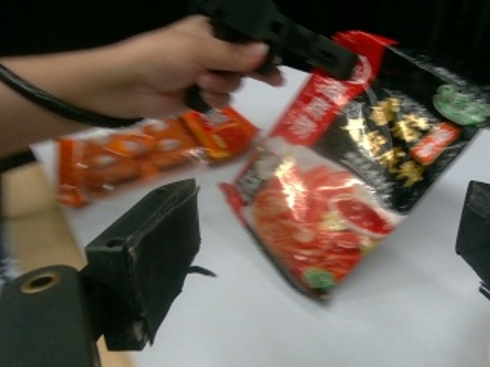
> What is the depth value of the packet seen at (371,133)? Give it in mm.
265mm
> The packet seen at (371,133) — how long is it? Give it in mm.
206mm
